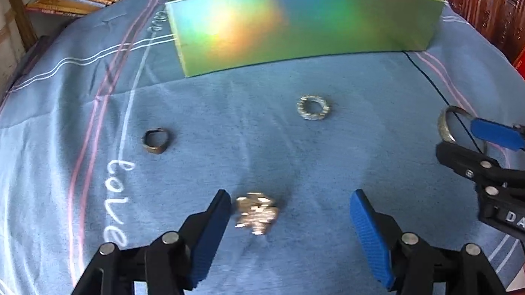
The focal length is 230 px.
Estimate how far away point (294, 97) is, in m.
0.177
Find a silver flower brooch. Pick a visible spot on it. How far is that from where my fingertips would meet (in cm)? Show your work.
Where the fingertips would meet: pixel (288, 194), depth ~ 13.1 cm
Silver flower brooch: pixel (256, 214), depth ~ 11.9 cm
Ahead = object depth - fingertip depth = 11.9 - 13.1 = -1.2 cm
Right of the fingertips ~ -1.7 cm
Down from the fingertips ~ 0.9 cm
Total distance = sqrt(ahead**2 + right**2 + down**2) = sqrt((-1.2)**2 + (-1.7)**2 + 0.9**2) = 2.3 cm
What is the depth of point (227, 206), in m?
0.112
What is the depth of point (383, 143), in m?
0.156
